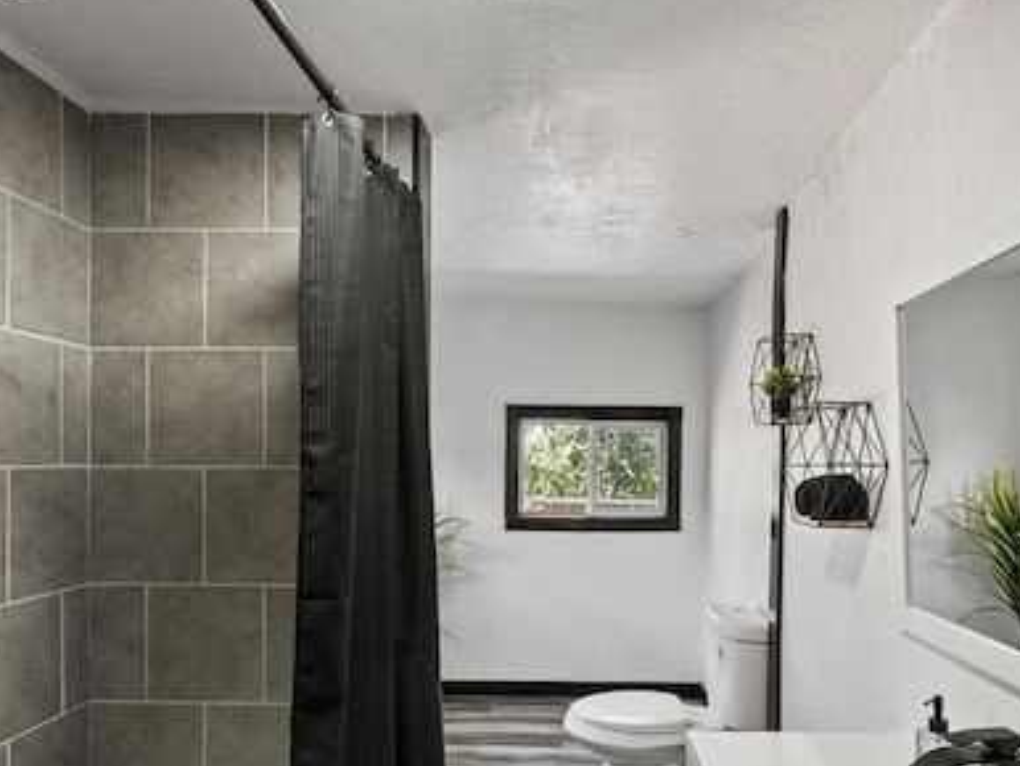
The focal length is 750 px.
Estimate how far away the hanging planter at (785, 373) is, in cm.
238.3
